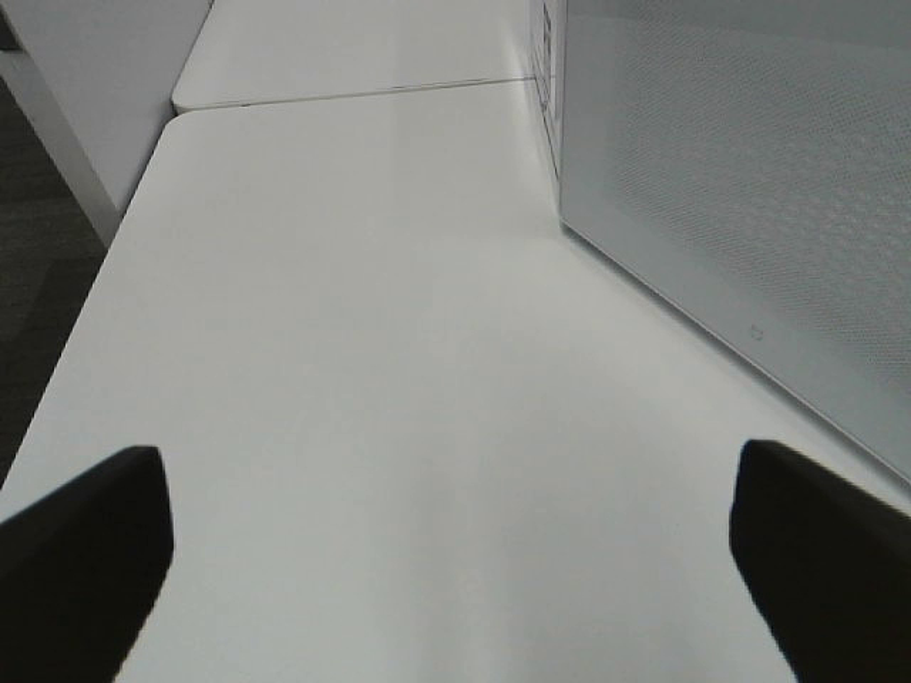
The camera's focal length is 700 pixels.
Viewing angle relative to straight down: 41 degrees
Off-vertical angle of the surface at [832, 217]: 0 degrees
